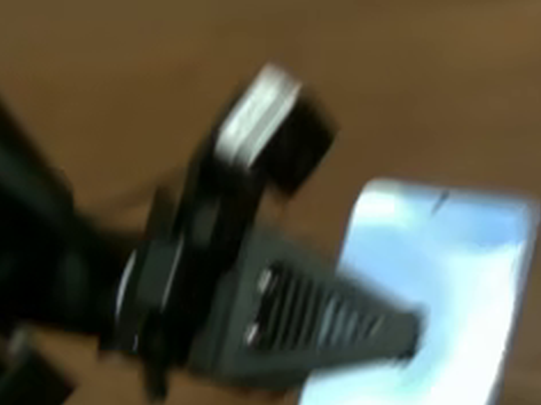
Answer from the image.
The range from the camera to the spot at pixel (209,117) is 76 cm.
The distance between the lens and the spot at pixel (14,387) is 32 cm.
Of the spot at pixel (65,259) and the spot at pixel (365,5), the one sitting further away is the spot at pixel (365,5).
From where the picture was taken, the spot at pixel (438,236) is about 29 cm away.
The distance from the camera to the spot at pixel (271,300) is 29 cm.
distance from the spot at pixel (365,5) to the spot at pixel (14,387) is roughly 55 cm
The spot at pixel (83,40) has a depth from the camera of 94 cm.
